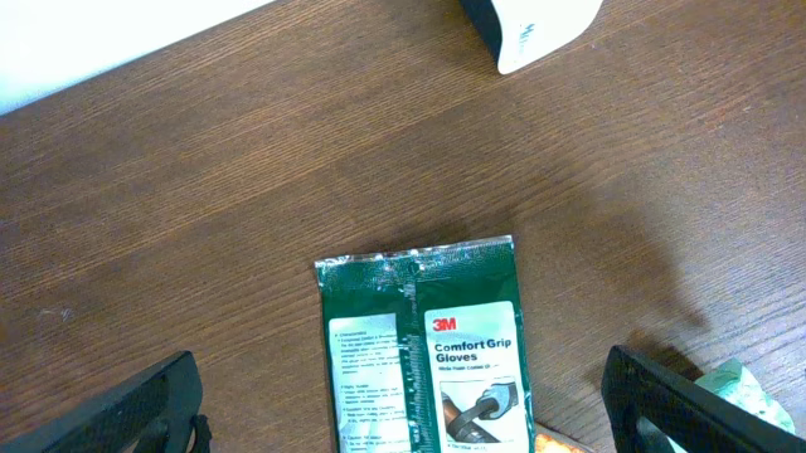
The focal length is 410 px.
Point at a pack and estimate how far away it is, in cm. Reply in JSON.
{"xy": [423, 315], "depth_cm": 27.5}
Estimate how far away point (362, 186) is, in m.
0.316
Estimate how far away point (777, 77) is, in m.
0.329
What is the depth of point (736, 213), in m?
0.313
